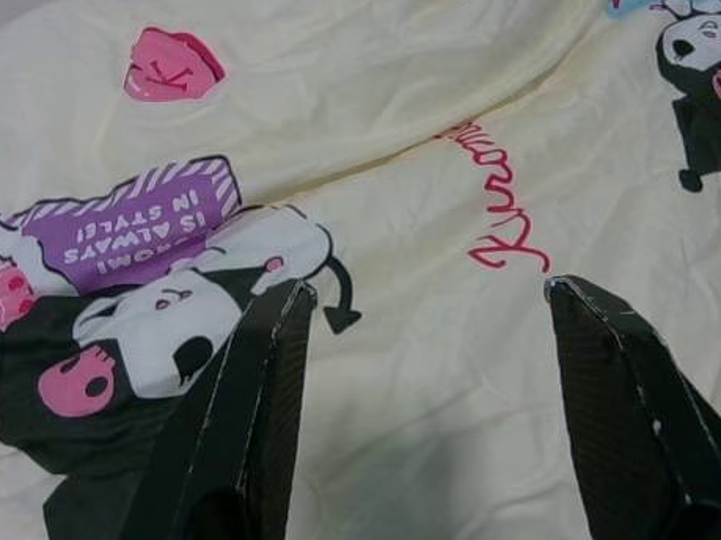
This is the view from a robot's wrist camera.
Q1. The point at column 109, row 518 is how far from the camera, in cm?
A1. 29.6

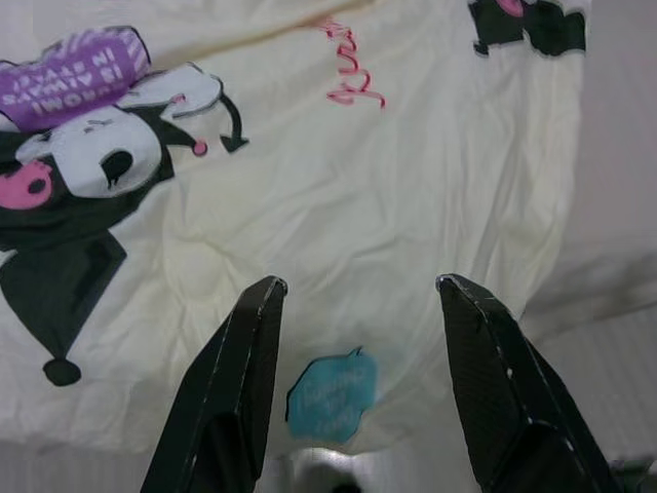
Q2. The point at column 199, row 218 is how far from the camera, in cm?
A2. 27.1

